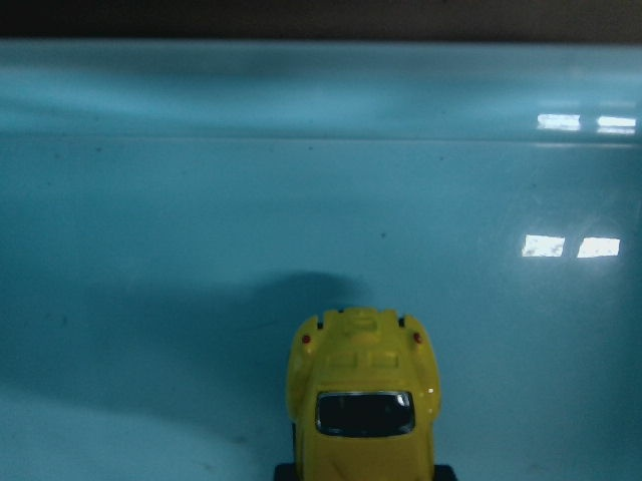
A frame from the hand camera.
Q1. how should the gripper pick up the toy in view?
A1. gently, by its sides

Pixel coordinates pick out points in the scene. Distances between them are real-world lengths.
Q2. What distance is there between the point at x=558, y=384 and the point at x=557, y=182?
A2. 7.6 centimetres

Q3. How far away from the viewer does the car located at x=362, y=411 sit?
A3. 11.5 centimetres

Q4. How far from the camera would you say the point at x=218, y=224 is?
A4. 16.4 centimetres

Q5. Roughly how far is the point at x=148, y=258 from the car located at x=362, y=411 in the actual scene?
A5. 9.6 centimetres

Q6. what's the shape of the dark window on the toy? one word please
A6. rectangular

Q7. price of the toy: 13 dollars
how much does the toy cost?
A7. 13 dollars

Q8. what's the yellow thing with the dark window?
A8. it's a small toy car.

